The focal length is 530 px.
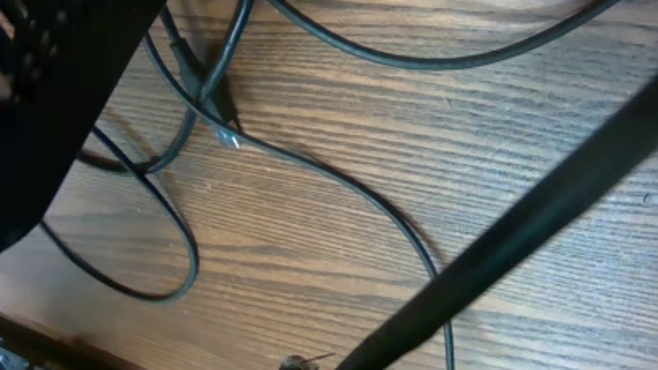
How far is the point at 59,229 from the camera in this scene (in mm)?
371

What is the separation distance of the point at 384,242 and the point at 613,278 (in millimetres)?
87

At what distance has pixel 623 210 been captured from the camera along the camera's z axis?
0.541 ft

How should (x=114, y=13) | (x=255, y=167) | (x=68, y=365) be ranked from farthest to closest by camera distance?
(x=68, y=365), (x=255, y=167), (x=114, y=13)

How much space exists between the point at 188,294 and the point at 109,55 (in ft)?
0.827

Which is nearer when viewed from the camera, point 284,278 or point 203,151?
point 203,151

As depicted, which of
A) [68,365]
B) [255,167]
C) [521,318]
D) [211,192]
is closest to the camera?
[521,318]

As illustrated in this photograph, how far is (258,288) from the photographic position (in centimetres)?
28.9

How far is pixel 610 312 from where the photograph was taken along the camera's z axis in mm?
189

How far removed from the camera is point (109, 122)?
0.887ft

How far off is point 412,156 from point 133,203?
0.182 metres

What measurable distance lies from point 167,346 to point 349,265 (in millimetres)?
218

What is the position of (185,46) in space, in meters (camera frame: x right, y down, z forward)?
(-0.055, -0.054, 0.205)

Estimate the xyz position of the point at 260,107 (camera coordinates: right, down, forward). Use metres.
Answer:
(-0.028, -0.031, 0.215)

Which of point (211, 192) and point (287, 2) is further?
point (211, 192)

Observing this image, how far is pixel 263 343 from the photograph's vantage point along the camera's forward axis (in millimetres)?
323

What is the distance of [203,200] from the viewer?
10.61 inches

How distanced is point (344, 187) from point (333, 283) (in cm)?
6.1

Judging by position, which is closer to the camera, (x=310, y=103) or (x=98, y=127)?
(x=310, y=103)

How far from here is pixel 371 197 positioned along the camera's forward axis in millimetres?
210

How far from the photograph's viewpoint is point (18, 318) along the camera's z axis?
1.750ft

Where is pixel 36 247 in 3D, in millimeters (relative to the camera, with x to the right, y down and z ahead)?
(-226, 48, 407)

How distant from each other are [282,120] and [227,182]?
0.055 meters
